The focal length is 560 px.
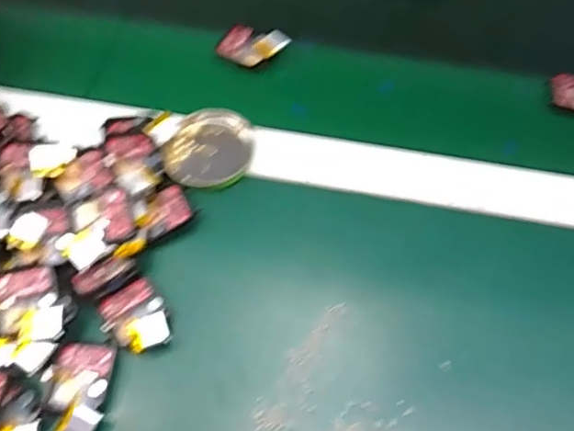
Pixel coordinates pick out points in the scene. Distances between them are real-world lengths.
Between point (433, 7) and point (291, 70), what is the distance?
2.490 feet

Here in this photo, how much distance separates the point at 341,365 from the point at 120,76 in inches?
11.68

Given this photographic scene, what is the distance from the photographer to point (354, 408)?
0.344 meters

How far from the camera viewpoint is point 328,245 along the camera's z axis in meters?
0.389

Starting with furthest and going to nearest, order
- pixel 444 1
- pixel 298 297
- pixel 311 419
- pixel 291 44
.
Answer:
1. pixel 444 1
2. pixel 291 44
3. pixel 298 297
4. pixel 311 419

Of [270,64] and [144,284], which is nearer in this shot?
[144,284]

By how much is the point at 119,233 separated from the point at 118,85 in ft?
0.504

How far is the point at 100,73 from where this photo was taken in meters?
0.475

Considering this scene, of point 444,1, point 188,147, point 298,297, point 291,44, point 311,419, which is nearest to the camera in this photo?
point 311,419

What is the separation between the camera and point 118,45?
0.491 m

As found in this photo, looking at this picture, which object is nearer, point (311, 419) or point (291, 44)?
point (311, 419)

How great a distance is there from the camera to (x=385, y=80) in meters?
0.451

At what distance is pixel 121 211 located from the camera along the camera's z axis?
1.254 feet

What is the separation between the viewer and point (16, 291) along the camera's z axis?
0.355 meters

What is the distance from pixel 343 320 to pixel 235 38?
0.257m

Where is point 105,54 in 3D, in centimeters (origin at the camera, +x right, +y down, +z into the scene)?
(-15.4, -13.7, 49.0)

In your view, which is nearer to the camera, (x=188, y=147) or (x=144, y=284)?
(x=144, y=284)

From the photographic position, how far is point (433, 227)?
1.321ft

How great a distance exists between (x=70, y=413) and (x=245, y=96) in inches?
10.76

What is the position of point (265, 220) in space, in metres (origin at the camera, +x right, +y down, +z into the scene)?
(-0.015, 0.003, 0.400)

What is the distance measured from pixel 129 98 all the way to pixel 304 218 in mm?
189

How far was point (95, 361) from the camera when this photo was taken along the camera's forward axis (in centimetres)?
35.7

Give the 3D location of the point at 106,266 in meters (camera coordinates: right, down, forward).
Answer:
(-0.118, 0.034, 0.379)
